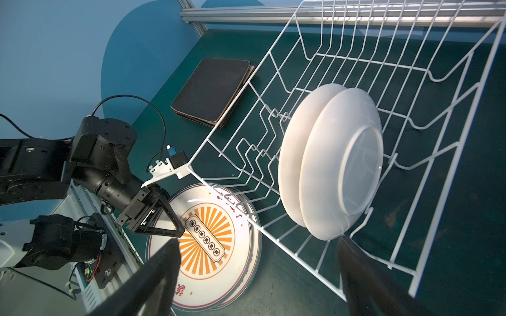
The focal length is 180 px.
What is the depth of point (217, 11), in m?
0.63
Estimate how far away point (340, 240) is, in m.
0.09
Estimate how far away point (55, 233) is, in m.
0.36
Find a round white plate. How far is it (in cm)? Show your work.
Location: (311, 105)
Edge pixels: (286, 211), (322, 85)
Size in pixels = √((322 - 286)² + (211 - 85)²) = 131 px
Physical size ≈ 15.5 cm
Distance from the camera = focal length · physical size / size in pixels = 180 · 15.5 / 131 = 21.3 cm
